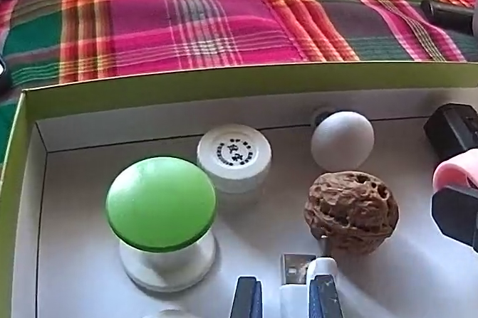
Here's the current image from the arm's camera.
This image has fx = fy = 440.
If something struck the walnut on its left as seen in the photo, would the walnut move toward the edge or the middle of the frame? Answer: the edge
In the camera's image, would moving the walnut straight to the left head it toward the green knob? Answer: yes
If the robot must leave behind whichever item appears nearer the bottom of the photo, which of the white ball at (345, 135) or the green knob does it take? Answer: the white ball
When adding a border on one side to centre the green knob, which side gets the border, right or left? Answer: left
